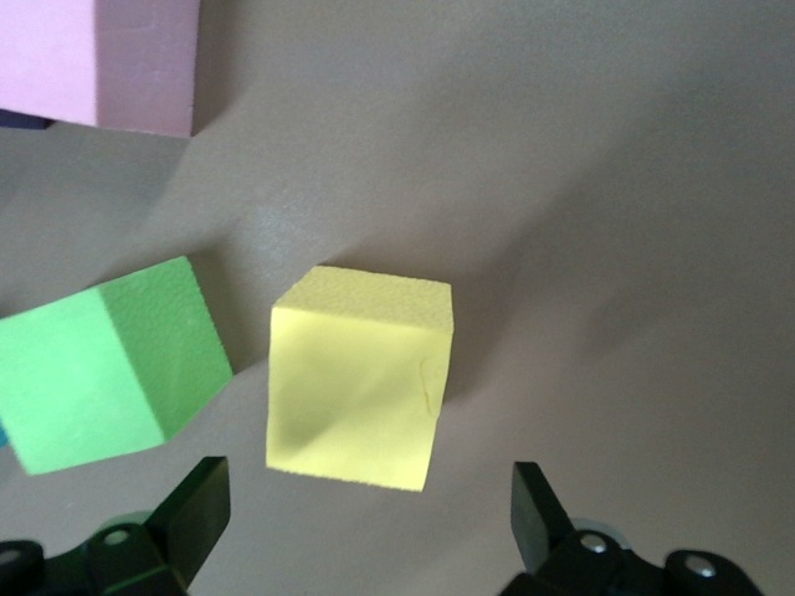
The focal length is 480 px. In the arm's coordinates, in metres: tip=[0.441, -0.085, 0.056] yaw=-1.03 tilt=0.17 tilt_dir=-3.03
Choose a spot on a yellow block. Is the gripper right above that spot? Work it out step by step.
Yellow block: pixel (360, 340)
Where the gripper would land: (374, 470)
Offset right in the picture ≈ -0.002 m
Offset up in the picture ≈ 0.050 m
Picture right, in the arm's axes = (cos(yaw), sin(yaw)) = (cos(-1.03), sin(-1.03)) = (0.515, -0.857)
Picture up, in the arm's axes = (-sin(yaw), cos(yaw)) = (0.857, 0.515)
Move = offset right · picture right + offset up · picture up = -0.002 · (0.515, -0.857) + 0.050 · (0.857, 0.515) = (0.042, 0.027) m
New position = tip + move = (0.441, -0.085) + (0.042, 0.027) = (0.483, -0.058) m
Distance to move = √(0.042² + 0.027²) = 0.050 m
Lined up (within 0.02 m)? 0.050 ≥ 0.02, so no
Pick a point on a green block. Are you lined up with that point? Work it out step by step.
Green block: pixel (108, 366)
Where the gripper would land: (374, 470)
Offset right in the picture ≈ -0.091 m
Offset up in the picture ≈ 0.041 m
Picture right, in the arm's axes = (cos(yaw), sin(yaw)) = (cos(-1.03), sin(-1.03)) = (0.515, -0.857)
Picture up, in the arm's axes = (-sin(yaw), cos(yaw)) = (0.857, 0.515)
Move = offset right · picture right + offset up · picture up = -0.091 · (0.515, -0.857) + 0.041 · (0.857, 0.515) = (-0.012, 0.099) m
New position = tip + move = (0.441, -0.085) + (-0.012, 0.099) = (0.429, 0.014) m
Distance to move = √((-0.012)² + 0.099²) = 0.100 m
Lined up (within 0.02 m)? 0.100 ≥ 0.02, so no
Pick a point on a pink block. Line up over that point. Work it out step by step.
Pink block: pixel (97, 62)
Where the gripper would land: (374, 470)
Offset right in the picture ≈ -0.076 m
Offset up in the picture ≈ 0.137 m
Picture right, in the arm's axes = (cos(yaw), sin(yaw)) = (cos(-1.03), sin(-1.03)) = (0.515, -0.857)
Picture up, in the arm's axes = (-sin(yaw), cos(yaw)) = (0.857, 0.515)
Move = offset right · picture right + offset up · picture up = -0.076 · (0.515, -0.857) + 0.137 · (0.857, 0.515) = (0.078, 0.136) m
New position = tip + move = (0.441, -0.085) + (0.078, 0.136) = (0.519, 0.051) m
Distance to move = √(0.078² + 0.136²) = 0.157 m
Lined up already (within 0.02 m)? 0.157 ≥ 0.02, so no
